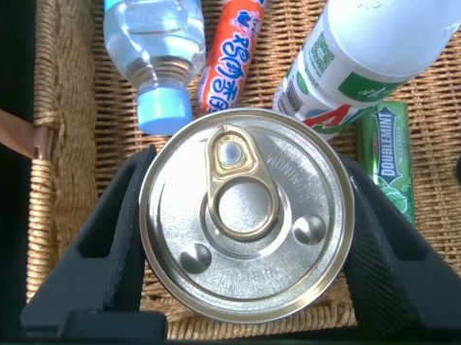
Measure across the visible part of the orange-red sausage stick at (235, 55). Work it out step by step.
Actual span ≈ 2.6 cm
Endpoints: (212, 49), (250, 60)
Span in the image = √((250 − 212)² + (60 − 49)²) = 40 px
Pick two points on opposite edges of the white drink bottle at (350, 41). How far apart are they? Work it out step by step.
Actual span ≈ 4.6 cm
Endpoints: (317, 21), (411, 77)
Span in the image = √((411 − 317)² + (77 − 21)²) = 109 px
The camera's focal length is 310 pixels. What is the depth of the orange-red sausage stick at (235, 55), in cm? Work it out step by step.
Distance = focal length × actual span ÷ span in the image = 310 × 2.6 ÷ 40 = 20.1 cm
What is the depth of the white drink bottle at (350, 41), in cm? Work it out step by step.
Distance = focal length × actual span ÷ span in the image = 310 × 4.6 ÷ 109 = 13.1 cm
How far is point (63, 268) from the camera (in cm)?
8.1
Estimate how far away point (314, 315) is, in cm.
13.7
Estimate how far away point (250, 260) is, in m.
0.097
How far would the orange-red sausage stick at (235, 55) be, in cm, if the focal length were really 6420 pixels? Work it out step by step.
Distance = focal length × actual span ÷ span in the image = 6420 × 2.6 ÷ 40 = 417.3 cm
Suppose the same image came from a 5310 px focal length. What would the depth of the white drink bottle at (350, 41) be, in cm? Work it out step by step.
Distance = focal length × actual span ÷ span in the image = 5310 × 4.6 ÷ 109 = 224.1 cm
